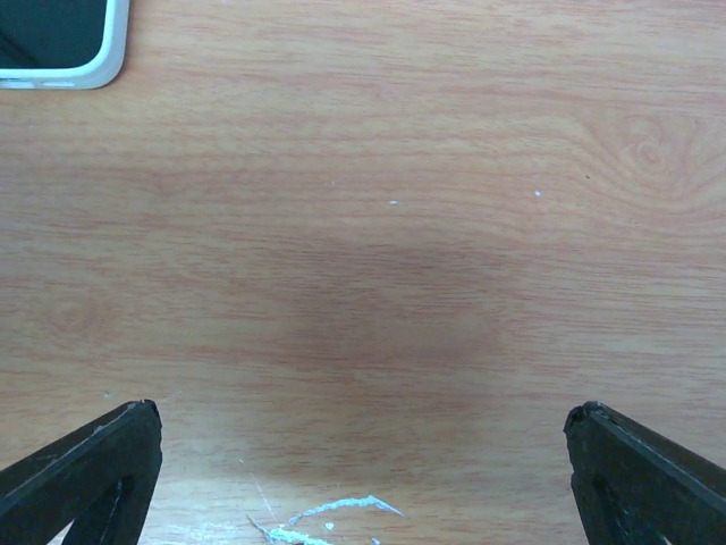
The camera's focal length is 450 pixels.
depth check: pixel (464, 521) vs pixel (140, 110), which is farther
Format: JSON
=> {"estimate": "pixel (140, 110)"}
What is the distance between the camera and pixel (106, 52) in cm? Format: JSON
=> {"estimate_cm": 16.7}
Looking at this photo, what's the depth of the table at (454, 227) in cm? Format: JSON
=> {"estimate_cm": 17.1}
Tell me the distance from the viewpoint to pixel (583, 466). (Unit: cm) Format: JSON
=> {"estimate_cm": 8.7}
